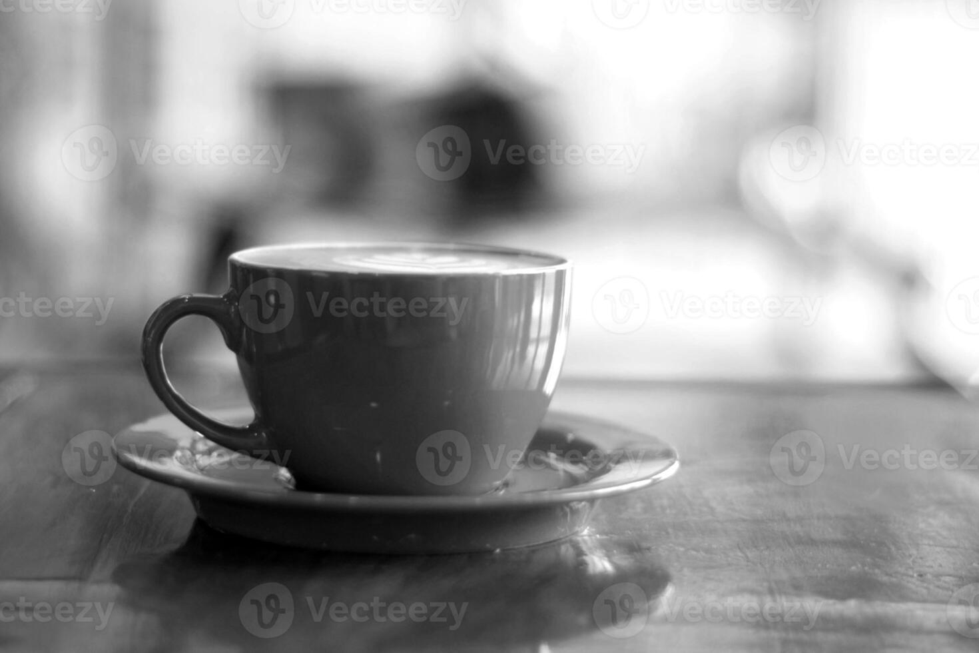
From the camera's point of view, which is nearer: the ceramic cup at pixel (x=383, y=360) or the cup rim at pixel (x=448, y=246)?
the ceramic cup

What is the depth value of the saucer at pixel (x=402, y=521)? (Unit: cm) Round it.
42cm

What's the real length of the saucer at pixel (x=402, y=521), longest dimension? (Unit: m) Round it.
0.14m

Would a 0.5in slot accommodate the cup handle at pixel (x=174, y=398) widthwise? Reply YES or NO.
NO

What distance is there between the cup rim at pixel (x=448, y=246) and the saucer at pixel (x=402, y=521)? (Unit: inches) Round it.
5in

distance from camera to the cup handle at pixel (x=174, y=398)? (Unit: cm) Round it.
46cm

